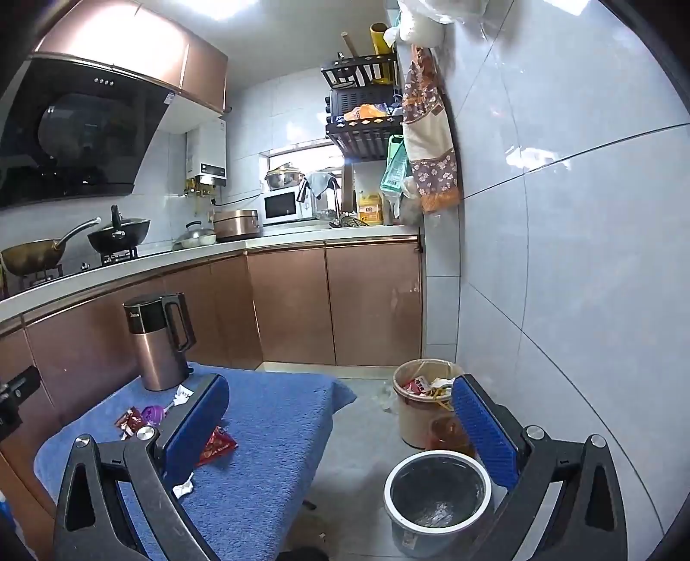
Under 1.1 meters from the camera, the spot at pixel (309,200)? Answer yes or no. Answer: no
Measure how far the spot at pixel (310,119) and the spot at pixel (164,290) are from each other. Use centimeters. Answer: roughly 158.5 centimeters
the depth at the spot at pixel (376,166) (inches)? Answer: roughly 63.3 inches
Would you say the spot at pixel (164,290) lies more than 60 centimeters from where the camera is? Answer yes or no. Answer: yes
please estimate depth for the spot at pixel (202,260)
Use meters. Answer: roughly 1.030 meters
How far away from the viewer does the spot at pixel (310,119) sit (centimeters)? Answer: roughly 162.5 centimeters
